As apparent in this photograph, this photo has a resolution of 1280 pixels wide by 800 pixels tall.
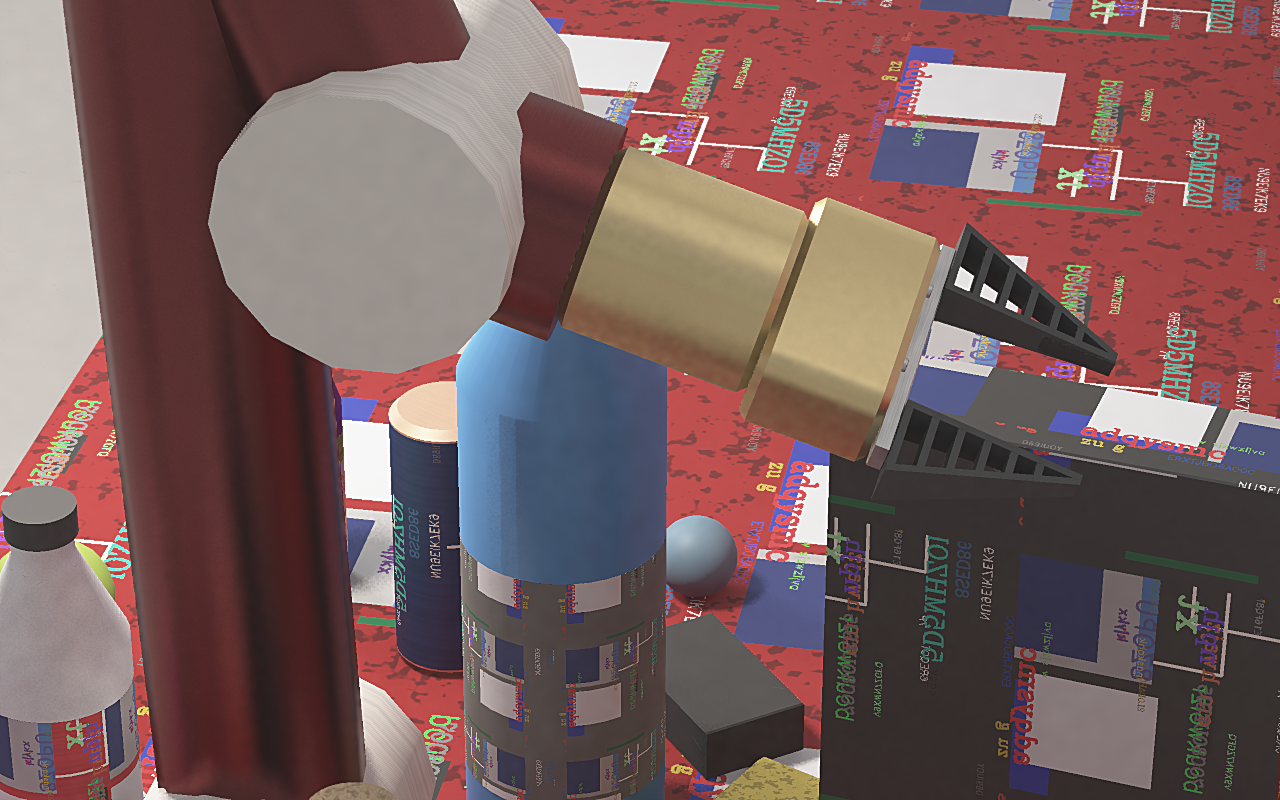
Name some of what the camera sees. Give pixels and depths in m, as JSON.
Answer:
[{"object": "ball", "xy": [699, 556], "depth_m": 1.824}, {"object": "bottle", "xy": [562, 567], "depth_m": 1.567}]

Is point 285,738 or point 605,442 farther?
point 605,442

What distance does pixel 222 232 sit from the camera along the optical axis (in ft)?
4.242

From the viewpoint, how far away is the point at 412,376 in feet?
6.688

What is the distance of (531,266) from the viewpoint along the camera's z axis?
1.295m

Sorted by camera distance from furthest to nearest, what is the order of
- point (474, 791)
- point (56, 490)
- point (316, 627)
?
point (474, 791) → point (56, 490) → point (316, 627)

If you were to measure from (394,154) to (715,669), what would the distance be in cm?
53.8

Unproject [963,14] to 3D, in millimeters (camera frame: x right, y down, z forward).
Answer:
(210, -250, 2455)

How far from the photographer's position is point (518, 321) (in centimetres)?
131.7

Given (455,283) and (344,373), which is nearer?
(455,283)

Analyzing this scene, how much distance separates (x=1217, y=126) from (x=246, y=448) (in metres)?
1.083

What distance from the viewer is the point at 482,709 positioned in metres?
1.623

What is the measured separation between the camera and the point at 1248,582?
1405mm

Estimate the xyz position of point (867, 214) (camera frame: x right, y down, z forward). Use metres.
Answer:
(0.080, -0.065, 1.334)

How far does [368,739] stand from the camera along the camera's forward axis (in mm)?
1496

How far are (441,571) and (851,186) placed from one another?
1.863 ft

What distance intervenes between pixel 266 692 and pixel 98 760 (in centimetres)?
16.4

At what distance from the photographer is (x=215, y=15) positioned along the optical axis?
1.284 meters
